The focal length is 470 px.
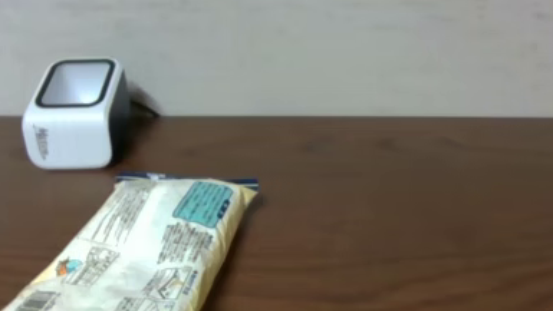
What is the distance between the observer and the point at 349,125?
1.919 feet

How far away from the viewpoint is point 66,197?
1.515ft

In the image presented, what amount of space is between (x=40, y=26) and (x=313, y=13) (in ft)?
1.08

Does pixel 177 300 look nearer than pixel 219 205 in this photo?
Yes

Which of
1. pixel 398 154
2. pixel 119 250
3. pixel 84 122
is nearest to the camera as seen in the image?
pixel 119 250

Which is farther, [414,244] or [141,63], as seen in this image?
[141,63]

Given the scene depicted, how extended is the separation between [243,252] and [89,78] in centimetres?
28.8

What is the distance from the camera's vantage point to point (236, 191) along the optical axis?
0.39 m

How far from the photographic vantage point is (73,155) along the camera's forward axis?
495 mm

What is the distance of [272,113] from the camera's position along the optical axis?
61.7 centimetres

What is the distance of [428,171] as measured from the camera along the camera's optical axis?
47.5 centimetres

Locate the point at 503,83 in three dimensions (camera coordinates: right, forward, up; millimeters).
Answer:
(286, 576, 90)

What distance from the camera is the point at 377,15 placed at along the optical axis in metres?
0.55

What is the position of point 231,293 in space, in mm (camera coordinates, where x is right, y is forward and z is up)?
(-32, 332, -99)

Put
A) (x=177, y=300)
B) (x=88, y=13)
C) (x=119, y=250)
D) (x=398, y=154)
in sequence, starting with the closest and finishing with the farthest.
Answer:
(x=177, y=300) < (x=119, y=250) < (x=398, y=154) < (x=88, y=13)

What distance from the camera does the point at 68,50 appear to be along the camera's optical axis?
23.53 inches

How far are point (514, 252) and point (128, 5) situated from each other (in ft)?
1.61

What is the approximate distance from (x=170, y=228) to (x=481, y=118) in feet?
1.44

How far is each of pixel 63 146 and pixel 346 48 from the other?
13.27 inches

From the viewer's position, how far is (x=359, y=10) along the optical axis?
55.1 cm

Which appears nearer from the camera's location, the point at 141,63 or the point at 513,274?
the point at 513,274

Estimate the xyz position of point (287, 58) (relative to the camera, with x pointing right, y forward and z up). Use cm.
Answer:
(1.5, 58.3, 11.9)

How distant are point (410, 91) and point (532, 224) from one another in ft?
0.83
